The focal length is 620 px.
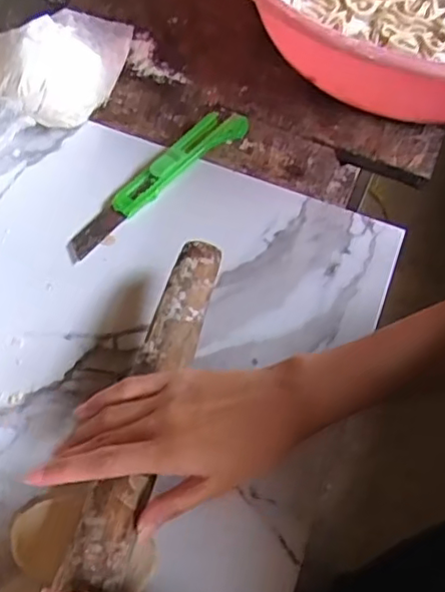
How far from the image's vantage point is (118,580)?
35.0 centimetres

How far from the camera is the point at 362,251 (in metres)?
0.499

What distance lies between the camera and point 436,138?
1.888 feet

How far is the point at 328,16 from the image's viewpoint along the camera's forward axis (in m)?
0.631

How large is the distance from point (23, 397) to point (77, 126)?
9.36 inches

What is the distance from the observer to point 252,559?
385 mm

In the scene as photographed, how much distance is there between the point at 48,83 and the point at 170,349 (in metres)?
0.244

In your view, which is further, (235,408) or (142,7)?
(142,7)

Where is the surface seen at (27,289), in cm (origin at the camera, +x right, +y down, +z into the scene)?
(-14.7, -0.4, 47.1)

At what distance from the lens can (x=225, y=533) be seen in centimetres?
39.0

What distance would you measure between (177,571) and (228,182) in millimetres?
303

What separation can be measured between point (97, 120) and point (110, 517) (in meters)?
0.343

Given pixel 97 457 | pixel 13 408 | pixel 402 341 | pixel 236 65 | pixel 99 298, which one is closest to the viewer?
pixel 97 457

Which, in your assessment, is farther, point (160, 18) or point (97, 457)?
point (160, 18)

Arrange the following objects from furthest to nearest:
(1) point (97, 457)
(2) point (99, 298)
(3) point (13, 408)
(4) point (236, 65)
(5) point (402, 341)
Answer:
(4) point (236, 65)
(2) point (99, 298)
(3) point (13, 408)
(5) point (402, 341)
(1) point (97, 457)

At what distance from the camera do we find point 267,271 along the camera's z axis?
1.596 feet

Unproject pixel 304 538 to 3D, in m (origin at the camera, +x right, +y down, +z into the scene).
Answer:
(0.053, 0.157, 0.397)

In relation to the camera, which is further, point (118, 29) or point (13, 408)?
point (118, 29)

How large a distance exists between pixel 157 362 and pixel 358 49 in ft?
0.877

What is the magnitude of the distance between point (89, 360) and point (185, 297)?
0.087 meters

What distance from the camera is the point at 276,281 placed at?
48.2 centimetres

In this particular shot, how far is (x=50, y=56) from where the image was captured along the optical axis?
498 millimetres

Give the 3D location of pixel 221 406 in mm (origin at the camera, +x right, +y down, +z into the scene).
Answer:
(0, 63, 354)
